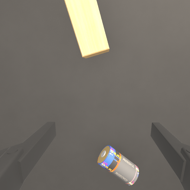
### How much farther forward along the gripper's axis is the battery at (118, 165) than the fingertips?
1.6 inches

### For alignment with the block at (87, 27), is a rightward move of the end effector required?
no

### In the direction the gripper is pointing, how far off is the block at (87, 27)?
1.6 inches

### Is the battery at (118, 165) right of the gripper or left of it?
right

### Up or down from the gripper's aim in the wrist cam: how far to the battery at (118, 165)?
down: 2.8 inches

### In image space from the wrist cam, does the gripper go up or down toward the block at (87, 27)?
up

